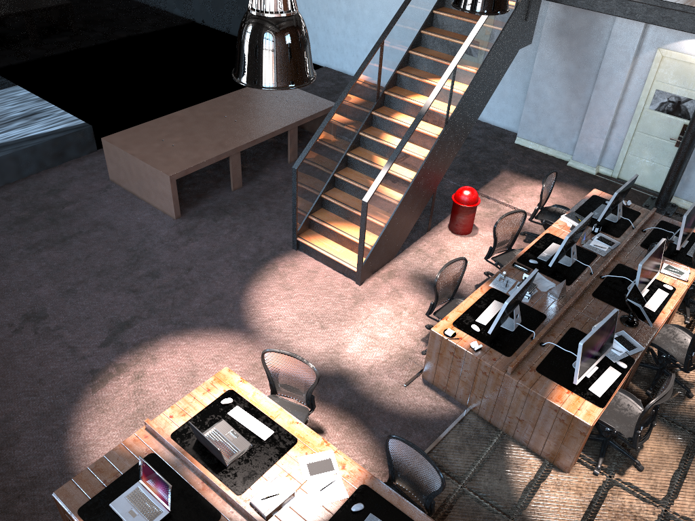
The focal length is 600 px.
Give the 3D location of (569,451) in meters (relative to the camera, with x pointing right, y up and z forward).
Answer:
(2.08, -1.78, 5.62)

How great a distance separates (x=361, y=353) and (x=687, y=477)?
3.45 meters

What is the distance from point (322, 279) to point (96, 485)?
12.9 feet

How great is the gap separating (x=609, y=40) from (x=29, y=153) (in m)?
9.29

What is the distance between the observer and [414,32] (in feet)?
27.7

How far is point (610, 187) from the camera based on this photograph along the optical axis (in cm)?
1027

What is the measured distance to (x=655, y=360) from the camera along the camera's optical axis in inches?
273

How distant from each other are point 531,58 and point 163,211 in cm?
706

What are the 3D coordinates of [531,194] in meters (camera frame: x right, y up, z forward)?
(3.03, 1.09, 9.94)

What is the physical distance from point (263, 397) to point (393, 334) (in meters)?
2.21

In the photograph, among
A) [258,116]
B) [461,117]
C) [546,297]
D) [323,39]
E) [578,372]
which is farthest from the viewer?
[323,39]

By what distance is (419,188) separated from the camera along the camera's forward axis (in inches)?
316

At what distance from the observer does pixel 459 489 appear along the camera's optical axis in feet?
18.3

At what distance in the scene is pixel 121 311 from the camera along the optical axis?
722 centimetres

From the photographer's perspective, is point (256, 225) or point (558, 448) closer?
point (558, 448)

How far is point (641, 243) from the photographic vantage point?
25.0 feet

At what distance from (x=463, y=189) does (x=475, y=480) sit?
4269 mm

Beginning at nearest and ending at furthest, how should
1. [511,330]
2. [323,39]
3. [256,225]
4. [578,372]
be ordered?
[578,372]
[511,330]
[256,225]
[323,39]

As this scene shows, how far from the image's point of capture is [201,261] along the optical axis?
806 centimetres

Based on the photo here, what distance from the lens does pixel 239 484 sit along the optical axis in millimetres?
4675

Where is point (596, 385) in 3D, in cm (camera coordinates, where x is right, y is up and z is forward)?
(234, -118, 566)

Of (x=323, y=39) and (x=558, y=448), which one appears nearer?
(x=558, y=448)

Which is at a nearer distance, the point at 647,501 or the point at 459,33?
the point at 647,501
